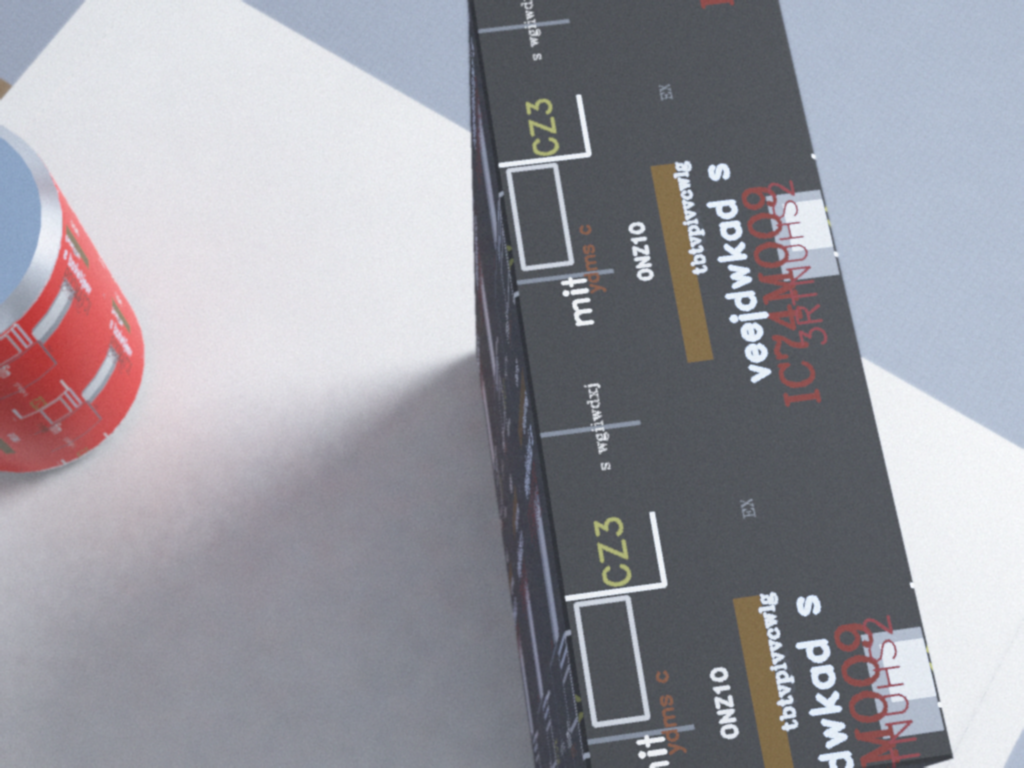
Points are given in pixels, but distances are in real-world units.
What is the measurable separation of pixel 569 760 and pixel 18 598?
9.62 inches

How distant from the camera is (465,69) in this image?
1.870m

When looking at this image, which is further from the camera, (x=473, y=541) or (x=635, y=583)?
(x=473, y=541)

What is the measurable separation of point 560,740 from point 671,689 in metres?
0.064

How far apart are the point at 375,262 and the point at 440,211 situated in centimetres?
2.9

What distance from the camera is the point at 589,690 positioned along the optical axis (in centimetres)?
25.3

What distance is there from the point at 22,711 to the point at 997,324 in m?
1.507

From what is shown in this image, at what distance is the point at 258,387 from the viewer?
49.3 cm

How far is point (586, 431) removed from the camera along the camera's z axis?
0.878ft

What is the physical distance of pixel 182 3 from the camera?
540 mm

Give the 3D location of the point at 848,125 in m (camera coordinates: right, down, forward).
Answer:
(0.418, -0.321, 1.852)

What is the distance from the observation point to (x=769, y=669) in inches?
10.01

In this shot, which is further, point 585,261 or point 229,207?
point 229,207

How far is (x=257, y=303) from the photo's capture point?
0.503m

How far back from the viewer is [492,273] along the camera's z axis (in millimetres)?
340

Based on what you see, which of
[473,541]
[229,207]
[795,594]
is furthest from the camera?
[229,207]

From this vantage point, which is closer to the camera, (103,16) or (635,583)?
(635,583)

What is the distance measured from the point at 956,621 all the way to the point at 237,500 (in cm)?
23.2

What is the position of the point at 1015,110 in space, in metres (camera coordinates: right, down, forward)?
(0.628, -0.341, 1.862)

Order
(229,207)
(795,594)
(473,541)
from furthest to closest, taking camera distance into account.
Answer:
(229,207) → (473,541) → (795,594)

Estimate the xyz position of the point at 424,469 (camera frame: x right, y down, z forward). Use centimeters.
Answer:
(-2.8, 2.8, 48.4)

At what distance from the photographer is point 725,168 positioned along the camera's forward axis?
28.5 centimetres

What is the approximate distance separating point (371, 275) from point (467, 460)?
0.073m
